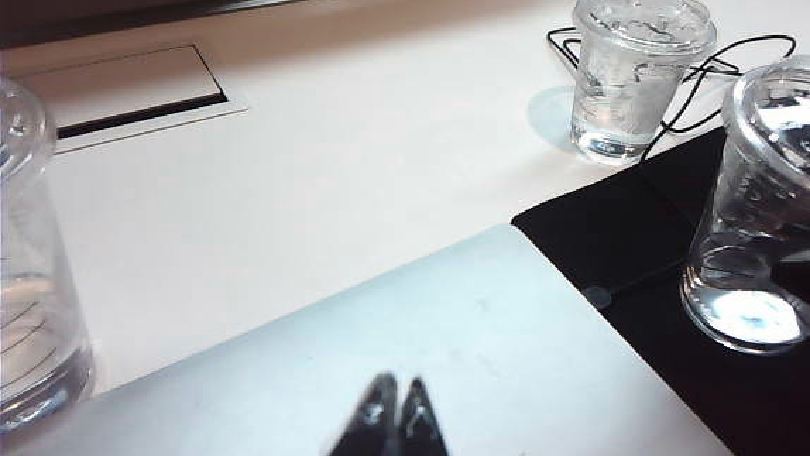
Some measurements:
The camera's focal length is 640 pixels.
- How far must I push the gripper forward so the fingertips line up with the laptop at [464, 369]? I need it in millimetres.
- around 153 millimetres
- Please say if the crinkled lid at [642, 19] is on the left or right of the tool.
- right
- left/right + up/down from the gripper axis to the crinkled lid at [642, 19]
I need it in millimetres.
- right 127 millimetres / down 57 millimetres
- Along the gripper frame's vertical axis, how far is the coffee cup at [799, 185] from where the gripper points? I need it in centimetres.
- down 5.5 centimetres
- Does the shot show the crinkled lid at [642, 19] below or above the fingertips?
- above
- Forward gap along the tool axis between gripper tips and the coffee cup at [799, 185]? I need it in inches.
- around 5.7 inches
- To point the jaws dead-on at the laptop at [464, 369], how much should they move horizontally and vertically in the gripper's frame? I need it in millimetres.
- right 8 millimetres / down 164 millimetres
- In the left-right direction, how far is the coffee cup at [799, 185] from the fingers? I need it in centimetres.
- right 13.7 centimetres
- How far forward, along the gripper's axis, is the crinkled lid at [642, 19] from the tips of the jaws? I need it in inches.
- around 14.1 inches
